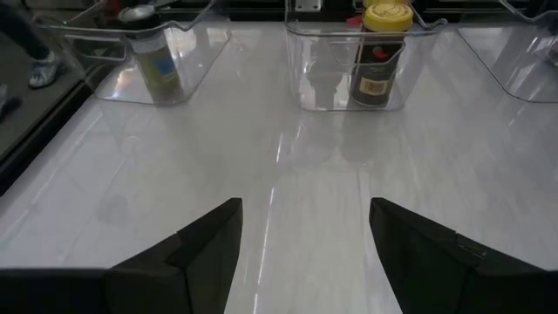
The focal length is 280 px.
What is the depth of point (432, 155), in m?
0.310
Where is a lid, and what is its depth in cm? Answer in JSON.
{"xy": [388, 17], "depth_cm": 29.2}
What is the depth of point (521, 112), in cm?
35.5
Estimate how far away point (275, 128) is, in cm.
34.6
